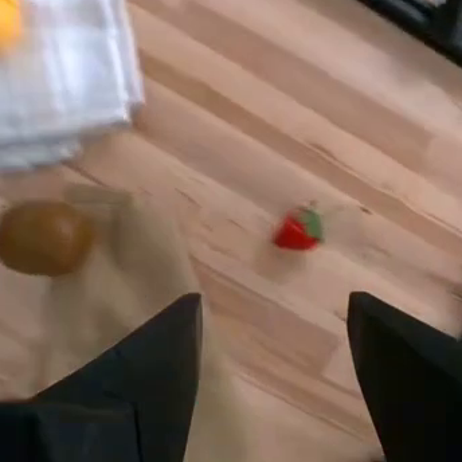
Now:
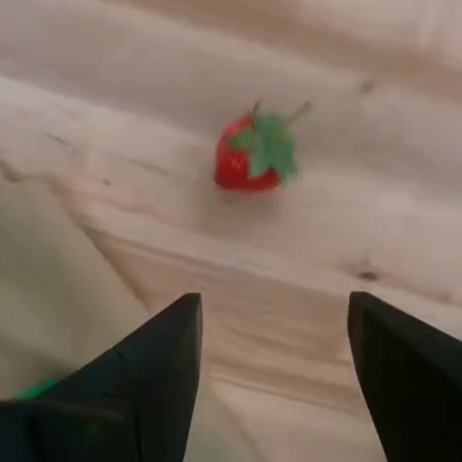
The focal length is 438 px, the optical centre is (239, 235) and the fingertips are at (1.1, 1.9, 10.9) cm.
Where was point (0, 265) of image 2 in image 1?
[124, 261]
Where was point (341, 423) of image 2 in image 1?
[317, 428]
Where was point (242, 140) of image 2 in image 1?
[301, 217]
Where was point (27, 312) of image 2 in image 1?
[131, 296]
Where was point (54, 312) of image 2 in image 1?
[151, 300]
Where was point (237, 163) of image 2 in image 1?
[297, 228]
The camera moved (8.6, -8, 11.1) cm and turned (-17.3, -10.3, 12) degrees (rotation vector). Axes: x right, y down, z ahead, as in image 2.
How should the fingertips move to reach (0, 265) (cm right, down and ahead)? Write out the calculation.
Same point in image 1: (124, 261)
Lens distortion: small
Without the rotation = (124, 261) rotated by (17.3, 10.3, -12) degrees = (198, 144)
Parallax in x = 198 - 0 = 198 px
Pixels from centre = 198 - 239 = -41 px
Depth = (focal length * move right - pixels from centre * move ahead) / parallax = (438 * 8.6 - (-41) * 11.1) / 198 = (3766.8 - (-455.1)) / 198 = 4221.9 / 198 = 21.3 cm
Right of the camera ~ -11.8 cm
Down from the camera ~ 1.5 cm
From the fingertips = (right, down, depth) - fingertips = (-11.8, 1.5, 21.3) - (1.1, 1.9, 10.9) = (-12.9, -0.4, 10.4) cm
Between the fingers? no
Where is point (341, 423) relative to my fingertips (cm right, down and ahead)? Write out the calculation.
Same point in image 1: (317, 428)
Lens distortion: small
Without the rotation = (317, 428) rotated by (17.3, 10.3, -12) degrees = (417, 264)
Parallax in y = 264 - 423 = -159 px
Pixels from centre = 264 - 235 = 29 px
Depth = (focal length * move down - pixels from centre * move ahead) / parallax = (438 * (-8) - 29 * 11.1) / (-159) = (-3504 - 321.9) / (-159) = -3825.9 / (-159) = 24.1 cm
Right of the camera = (x - centre x) * depth / focal length = (341 - 239) * 24.1 / 438 = 5.6 cm
Down from the camera = (y - centre y) * depth / focal length = (423 - 235) * 24.1 / 438 = 10.3 cm
From the fingertips = (right, down, depth) - fingertips = (5.6, 10.3, 24.1) - (1.1, 1.9, 10.9) = (4.5, 8.4, 13.2) cm
Between the fingers? no
